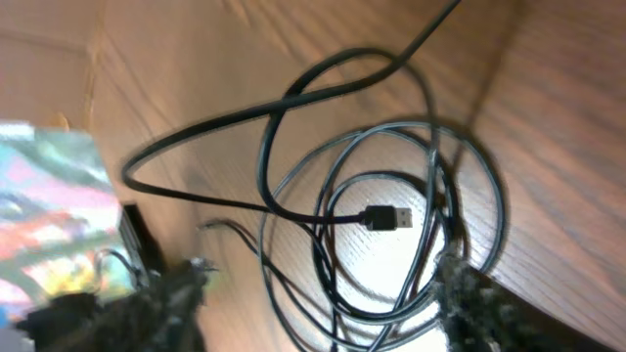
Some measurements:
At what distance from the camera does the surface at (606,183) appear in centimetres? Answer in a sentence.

The camera is separated from the surface at (606,183) by 14.7 cm.

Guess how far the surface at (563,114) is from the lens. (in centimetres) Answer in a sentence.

The range from the camera to the surface at (563,114) is 15.7 cm.

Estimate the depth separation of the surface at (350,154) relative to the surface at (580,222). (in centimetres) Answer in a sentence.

The difference in camera distance, the surface at (350,154) minus the surface at (580,222), is 9.3 cm.

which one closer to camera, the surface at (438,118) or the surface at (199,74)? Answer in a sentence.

Checking the surface at (438,118) against the surface at (199,74), the one with less depth is the surface at (438,118).

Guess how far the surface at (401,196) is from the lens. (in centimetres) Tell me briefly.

The surface at (401,196) is at a depth of 21.9 cm.

